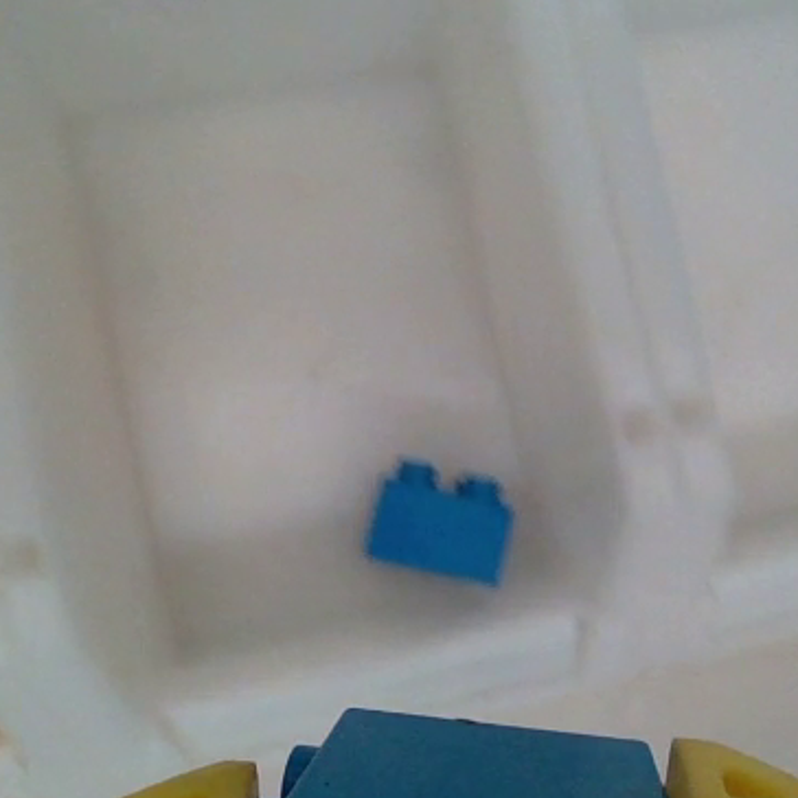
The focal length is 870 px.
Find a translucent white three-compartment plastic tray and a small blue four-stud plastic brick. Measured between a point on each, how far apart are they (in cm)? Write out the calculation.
Translucent white three-compartment plastic tray: pixel (742, 255), depth ≈ 24.4 cm
Small blue four-stud plastic brick: pixel (430, 529), depth ≈ 19.8 cm
Offset across the image ≈ 11.5 cm
Depth offset = 24.4 - 19.8 = 4.6 cm
Distance = sqrt(offset across the image^2 + depth offset^2) = sqrt(11.5^2 + 4.6^2) = 12.4 cm
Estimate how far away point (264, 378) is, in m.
0.23
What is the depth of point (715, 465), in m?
0.16
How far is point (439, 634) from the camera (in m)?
0.19
